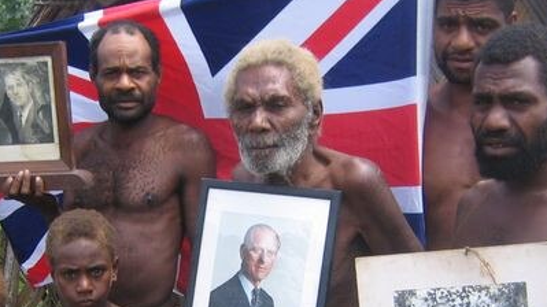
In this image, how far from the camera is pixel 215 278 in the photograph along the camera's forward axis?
318cm

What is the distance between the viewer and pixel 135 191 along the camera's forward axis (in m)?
4.01

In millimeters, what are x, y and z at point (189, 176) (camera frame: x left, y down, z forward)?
(309, 84, 3994)

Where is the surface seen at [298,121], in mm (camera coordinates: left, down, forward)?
(-75, -97, 3255)

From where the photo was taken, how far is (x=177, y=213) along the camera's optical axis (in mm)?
4027

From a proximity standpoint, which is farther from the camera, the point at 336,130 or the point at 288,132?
the point at 336,130

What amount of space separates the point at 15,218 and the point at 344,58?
1.78 meters

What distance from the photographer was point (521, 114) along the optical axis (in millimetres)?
2734

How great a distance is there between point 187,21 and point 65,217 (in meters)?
1.25

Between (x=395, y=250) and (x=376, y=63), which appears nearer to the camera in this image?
(x=395, y=250)

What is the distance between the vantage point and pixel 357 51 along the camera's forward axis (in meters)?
4.24

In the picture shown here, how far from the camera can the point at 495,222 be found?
115 inches

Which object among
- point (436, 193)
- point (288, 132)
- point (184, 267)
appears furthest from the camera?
point (184, 267)

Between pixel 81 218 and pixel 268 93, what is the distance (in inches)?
34.0

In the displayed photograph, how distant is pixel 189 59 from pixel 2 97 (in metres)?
0.92

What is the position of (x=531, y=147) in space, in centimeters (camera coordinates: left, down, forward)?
(-66, -2, 274)

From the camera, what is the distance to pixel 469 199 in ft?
10.3

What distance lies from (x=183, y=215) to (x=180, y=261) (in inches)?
22.0

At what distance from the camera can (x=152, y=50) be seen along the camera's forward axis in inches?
158

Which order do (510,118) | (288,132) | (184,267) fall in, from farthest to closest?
(184,267) → (288,132) → (510,118)

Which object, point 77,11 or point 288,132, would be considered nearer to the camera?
point 288,132

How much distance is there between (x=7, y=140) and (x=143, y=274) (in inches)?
27.3

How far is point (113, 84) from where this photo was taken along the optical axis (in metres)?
3.94
